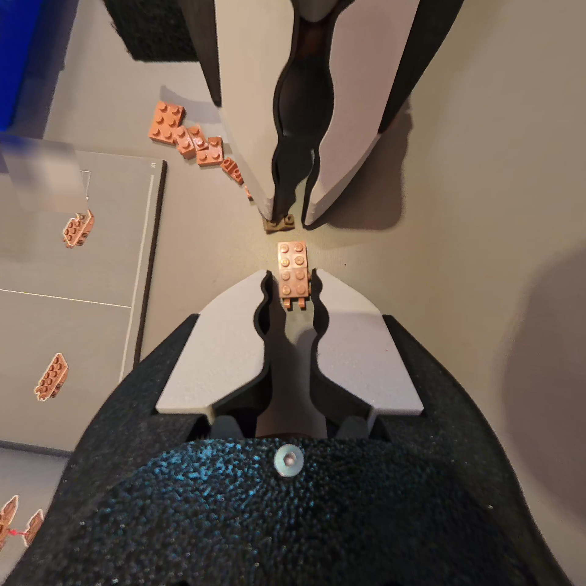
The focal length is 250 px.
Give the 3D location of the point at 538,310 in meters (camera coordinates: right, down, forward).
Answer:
(0.141, 0.010, 0.141)

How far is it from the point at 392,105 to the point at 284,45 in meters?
0.046

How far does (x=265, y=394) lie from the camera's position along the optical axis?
2.93 inches

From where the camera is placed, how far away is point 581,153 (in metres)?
0.143

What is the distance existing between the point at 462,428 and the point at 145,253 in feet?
0.552

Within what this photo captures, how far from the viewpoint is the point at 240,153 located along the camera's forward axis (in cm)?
11.1

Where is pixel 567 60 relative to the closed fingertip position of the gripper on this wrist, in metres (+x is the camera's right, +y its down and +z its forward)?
(0.164, -0.127, 0.003)

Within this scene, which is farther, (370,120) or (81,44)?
(81,44)

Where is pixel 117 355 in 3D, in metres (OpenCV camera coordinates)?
(-0.105, 0.038, 0.147)

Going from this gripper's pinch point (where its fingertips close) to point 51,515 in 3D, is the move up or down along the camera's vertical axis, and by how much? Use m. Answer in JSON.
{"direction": "down", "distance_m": 0.051}

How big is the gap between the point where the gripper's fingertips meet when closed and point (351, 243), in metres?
0.041

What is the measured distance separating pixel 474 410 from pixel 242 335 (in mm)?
68

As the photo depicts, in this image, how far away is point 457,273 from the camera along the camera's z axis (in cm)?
14.4

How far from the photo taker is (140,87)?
157mm

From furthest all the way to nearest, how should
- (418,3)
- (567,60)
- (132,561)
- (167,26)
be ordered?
(567,60) → (167,26) → (418,3) → (132,561)

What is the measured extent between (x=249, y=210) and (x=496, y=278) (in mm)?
151

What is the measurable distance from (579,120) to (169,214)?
0.251 metres

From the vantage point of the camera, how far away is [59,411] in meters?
0.146

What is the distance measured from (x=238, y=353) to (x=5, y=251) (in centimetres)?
18.6

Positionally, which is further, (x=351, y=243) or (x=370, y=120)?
(x=351, y=243)

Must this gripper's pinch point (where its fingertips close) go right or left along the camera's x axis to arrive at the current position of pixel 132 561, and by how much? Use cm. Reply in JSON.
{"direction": "left", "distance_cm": 2.4}

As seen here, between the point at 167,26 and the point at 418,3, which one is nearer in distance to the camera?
the point at 418,3

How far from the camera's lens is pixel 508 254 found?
0.143 m

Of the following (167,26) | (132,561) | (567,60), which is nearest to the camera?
(132,561)

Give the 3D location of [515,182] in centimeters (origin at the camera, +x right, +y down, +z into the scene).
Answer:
(13.1, -6.5, 14.5)

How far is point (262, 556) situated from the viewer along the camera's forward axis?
0.038 meters

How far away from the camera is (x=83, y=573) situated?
0.036 m
